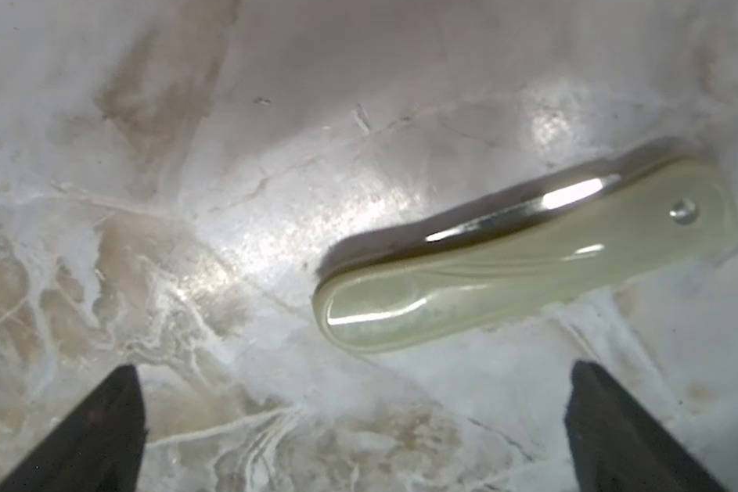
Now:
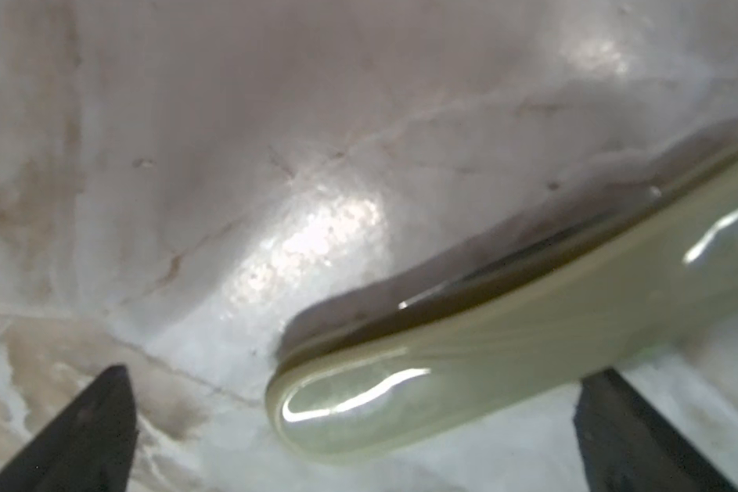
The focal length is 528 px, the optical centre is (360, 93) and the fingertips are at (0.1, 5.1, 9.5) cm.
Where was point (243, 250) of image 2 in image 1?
[318, 180]
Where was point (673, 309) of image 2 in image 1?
[617, 260]
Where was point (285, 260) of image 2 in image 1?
[348, 193]
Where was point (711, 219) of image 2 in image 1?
[651, 199]
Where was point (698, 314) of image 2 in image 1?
[632, 265]
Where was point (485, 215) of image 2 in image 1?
[500, 179]
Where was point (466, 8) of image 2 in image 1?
[514, 31]
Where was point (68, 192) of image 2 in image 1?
[196, 114]
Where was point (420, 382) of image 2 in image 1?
[437, 294]
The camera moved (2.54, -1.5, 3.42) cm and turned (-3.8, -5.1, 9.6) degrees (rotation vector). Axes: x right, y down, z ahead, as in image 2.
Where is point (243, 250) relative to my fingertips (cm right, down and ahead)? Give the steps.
Match in image 1: (318, 180)
Lens distortion: small
With the camera's turn undone = (318, 180) rotated by (3.8, 5.1, -9.6) degrees = (377, 146)
Shift in x = 377 - 243 = 134 px
Pixels from centre = 377 - 360 = 17 px
Depth = (focal length · move right - pixels from centre · move ahead) / shift = (528 · 2.54 - 17 · 3.42) / 134 = (1341.12 - 58.14) / 134 = 1282.98 / 134 = 9.6 cm
Right of the camera ≈ -2.1 cm
Down from the camera ≈ 2.6 cm
From the fingertips = (right, down, depth) - fingertips = (-2.1, 2.6, 9.6) - (0.1, 5.1, 9.5) = (-2.2, -2.5, 0.1) cm
Between the fingers? no
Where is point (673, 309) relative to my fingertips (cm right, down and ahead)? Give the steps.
Match in image 1: (617, 260)
Lens distortion: small
With the camera's turn undone = (617, 260) rotated by (3.8, 5.1, -9.6) degrees = (696, 179)
Shift in y = 179 - 309 = -130 px
Pixels from centre = 179 - 93 = 86 px
Depth = (focal length · move down - pixels from centre · move ahead) / shift = (528 · (-1.5) - 86 · 3.42) / (-130) = (-792 - 294.12) / (-130) = -1086.12 / (-130) = 8.4 cm
Right of the camera ≈ 5.0 cm
Down from the camera ≈ 3.2 cm
From the fingertips = (right, down, depth) - fingertips = (5.0, 3.2, 8.4) - (0.1, 5.1, 9.5) = (4.9, -1.9, -1.1) cm
Between the fingers? no
